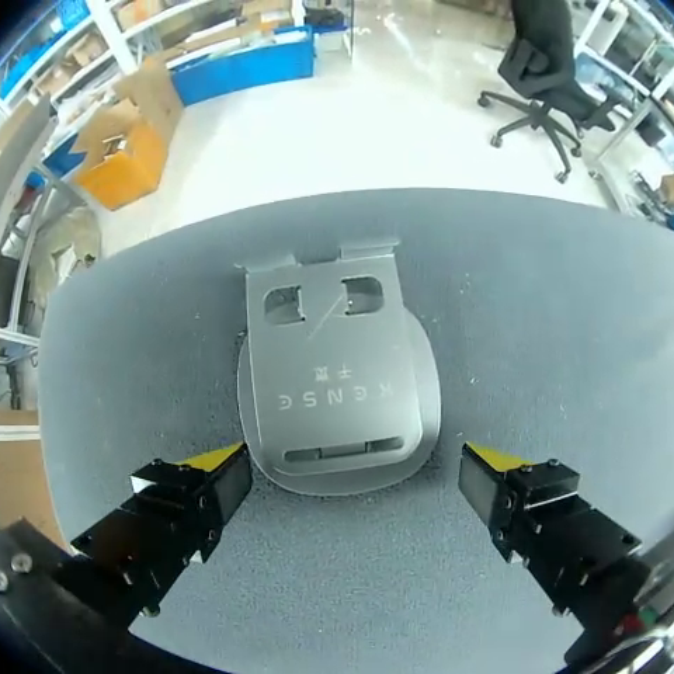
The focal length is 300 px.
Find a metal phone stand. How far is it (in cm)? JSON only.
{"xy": [337, 371], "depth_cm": 10.6}
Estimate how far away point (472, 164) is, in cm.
101.8
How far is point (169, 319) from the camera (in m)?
0.13
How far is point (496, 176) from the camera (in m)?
1.01
